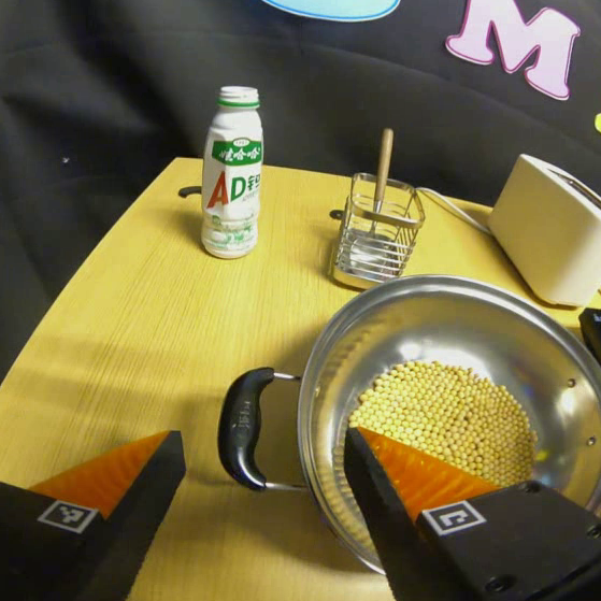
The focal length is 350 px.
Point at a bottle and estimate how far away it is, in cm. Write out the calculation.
Position in the image: (230, 188)
Edge pixels: (203, 170), (260, 174)
Apparent size = √((260 − 203)² + (174 − 170)²) = 57 px
Actual size ≈ 5.6 cm
Depth = focal length × actual size / apparent size = 350 × 5.6 / 57 = 34.4 cm
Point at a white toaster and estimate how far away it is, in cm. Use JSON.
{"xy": [560, 231], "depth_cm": 34.1}
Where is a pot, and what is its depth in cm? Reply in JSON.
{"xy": [451, 319], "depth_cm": 27.2}
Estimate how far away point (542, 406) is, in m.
0.224
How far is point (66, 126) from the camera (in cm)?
53.7
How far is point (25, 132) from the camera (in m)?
0.496
